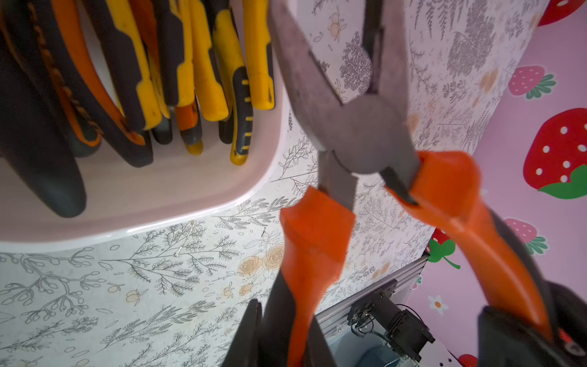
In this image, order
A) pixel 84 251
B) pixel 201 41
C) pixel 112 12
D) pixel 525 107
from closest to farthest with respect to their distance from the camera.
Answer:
pixel 112 12, pixel 201 41, pixel 84 251, pixel 525 107

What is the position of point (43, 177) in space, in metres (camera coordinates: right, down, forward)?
(-0.100, -0.005, 0.085)

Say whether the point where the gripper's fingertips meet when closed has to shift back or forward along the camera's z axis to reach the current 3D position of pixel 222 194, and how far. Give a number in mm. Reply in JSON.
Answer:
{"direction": "forward", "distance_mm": 42}

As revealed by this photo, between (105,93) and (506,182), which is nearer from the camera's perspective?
(105,93)

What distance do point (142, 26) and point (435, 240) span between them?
81.7 centimetres

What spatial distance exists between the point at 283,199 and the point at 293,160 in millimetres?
45

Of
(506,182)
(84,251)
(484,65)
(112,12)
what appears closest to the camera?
(112,12)

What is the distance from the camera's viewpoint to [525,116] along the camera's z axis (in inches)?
19.85

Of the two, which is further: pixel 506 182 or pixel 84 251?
pixel 506 182

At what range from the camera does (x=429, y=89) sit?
32.1 cm

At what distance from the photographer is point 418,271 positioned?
0.681 meters

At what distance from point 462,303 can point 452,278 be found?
7.5 cm

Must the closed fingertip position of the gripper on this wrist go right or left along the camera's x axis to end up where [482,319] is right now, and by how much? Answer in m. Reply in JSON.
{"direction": "right", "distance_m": 0.083}

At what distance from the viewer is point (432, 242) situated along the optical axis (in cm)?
67.1

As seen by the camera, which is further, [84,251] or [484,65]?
[484,65]

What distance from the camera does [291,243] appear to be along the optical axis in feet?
0.211

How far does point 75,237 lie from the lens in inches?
3.90

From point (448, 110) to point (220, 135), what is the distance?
0.425 m

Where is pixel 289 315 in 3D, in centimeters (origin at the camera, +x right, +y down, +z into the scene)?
(0.1, 3.6, 6.3)

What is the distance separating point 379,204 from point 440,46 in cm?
23.6

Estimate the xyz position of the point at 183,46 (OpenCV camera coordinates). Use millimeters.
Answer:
(-47, -61, 93)

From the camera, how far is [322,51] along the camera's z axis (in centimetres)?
20.0

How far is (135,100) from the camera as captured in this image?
0.089 m

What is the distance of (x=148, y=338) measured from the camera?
0.729ft

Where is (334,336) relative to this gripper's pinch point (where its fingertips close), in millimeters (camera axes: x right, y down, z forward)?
(118, 285, 409)

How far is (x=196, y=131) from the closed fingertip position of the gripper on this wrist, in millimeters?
108

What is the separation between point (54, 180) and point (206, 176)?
7.3 centimetres
